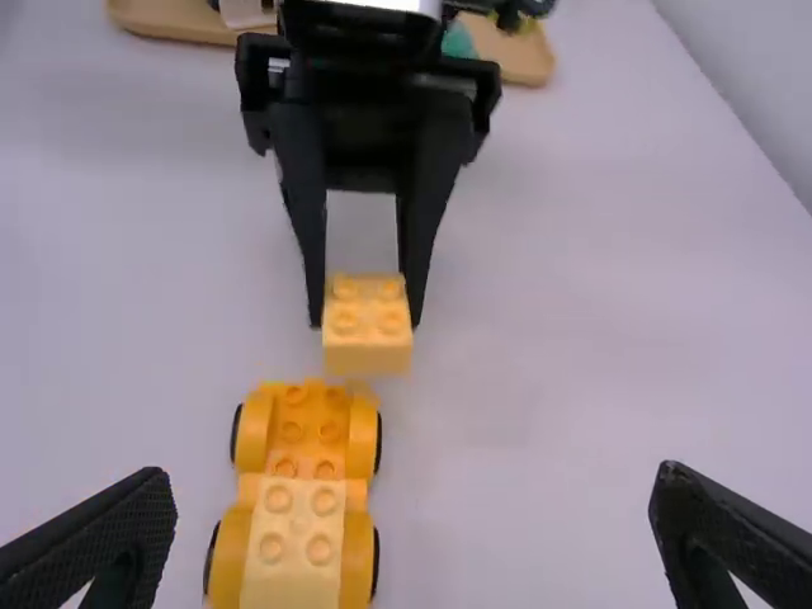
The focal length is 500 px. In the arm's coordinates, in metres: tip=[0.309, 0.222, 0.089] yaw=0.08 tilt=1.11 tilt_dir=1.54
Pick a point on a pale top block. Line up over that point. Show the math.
Pale top block: at (296, 538)
Spot straight below the gripper: (357, 576)
Gap right in the picture ≈ -0.021 m
Gap up in the picture ≈ 0.010 m
Picture right, in the arm's axes = (cos(yaw), sin(yaw)) = (cos(0.08), sin(0.08)) = (0.997, 0.080)
Picture up, in the arm's axes = (-sin(yaw), cos(yaw)) = (-0.080, 0.997)
Move = gap right * picture right + gap up * picture up = -0.021 * (0.997, 0.080) + 0.010 * (-0.080, 0.997) = (-0.022, 0.008) m
Goal = tip + move = (0.309, 0.222) + (-0.022, 0.008) = (0.287, 0.230) m
Distance to move = sqrt((-0.022)^2 + 0.008^2) = 0.023 m
Lined up before the move (within 0.02 m)? 0.023 >= 0.02, so no
